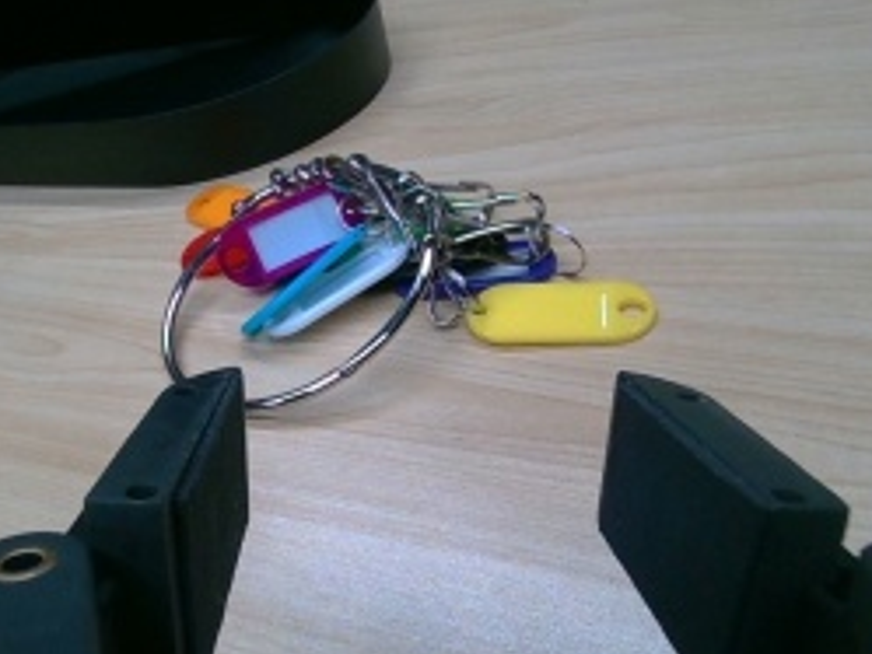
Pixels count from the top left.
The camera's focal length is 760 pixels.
How long is the yellow tag near (569, 309), as best you can tell? In m, please. Use a full sentence.
Answer:
Physically, the yellow tag near (569, 309) is about 0.047 metres in length.
Say the depth of the yellow tag near (569, 309). In m, please. Use a full sentence.
Answer:
The estimated depth of the yellow tag near (569, 309) from the camera is 0.197 metres.
